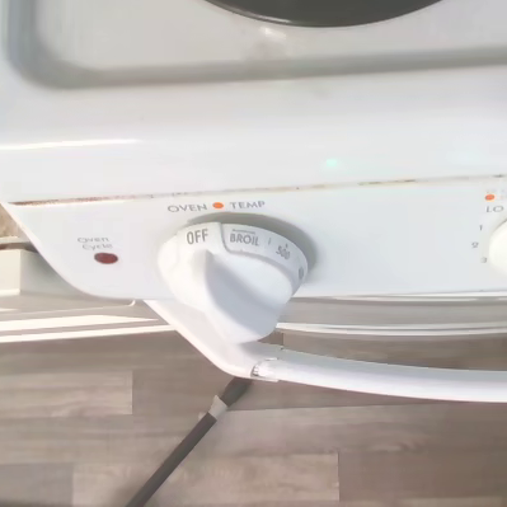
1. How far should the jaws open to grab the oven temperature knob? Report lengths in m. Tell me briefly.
roughly 0.055 m
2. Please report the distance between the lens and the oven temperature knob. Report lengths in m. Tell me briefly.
The camera is 0.297 m from the oven temperature knob.
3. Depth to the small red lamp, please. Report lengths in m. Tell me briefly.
The small red lamp sits about 0.325 m away.
